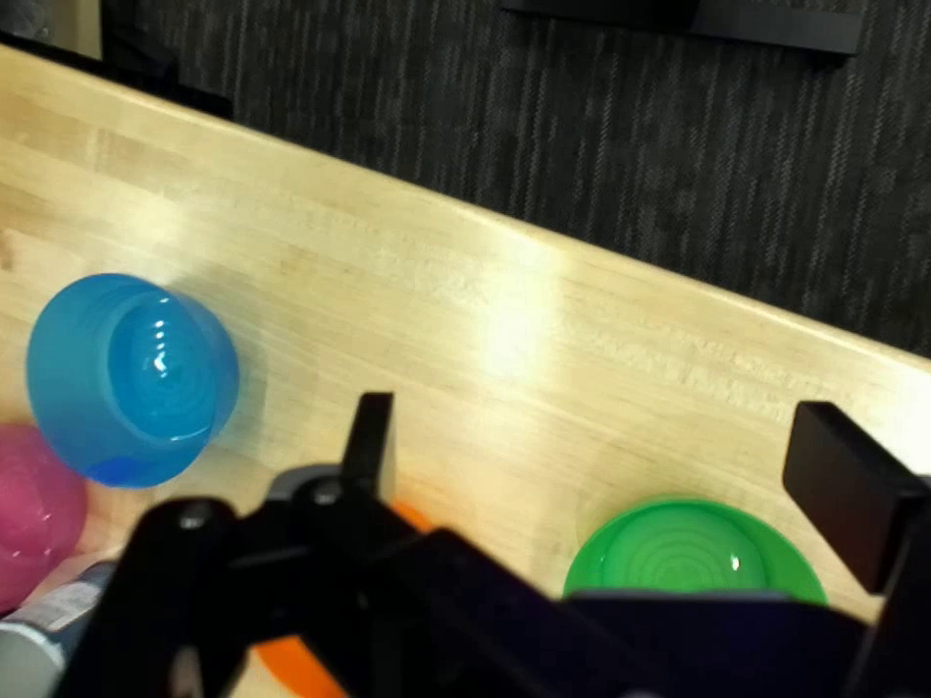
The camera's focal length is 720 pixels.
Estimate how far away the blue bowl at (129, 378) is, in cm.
41.1
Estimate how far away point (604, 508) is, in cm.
39.0
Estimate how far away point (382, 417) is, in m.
0.14
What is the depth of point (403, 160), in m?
1.23
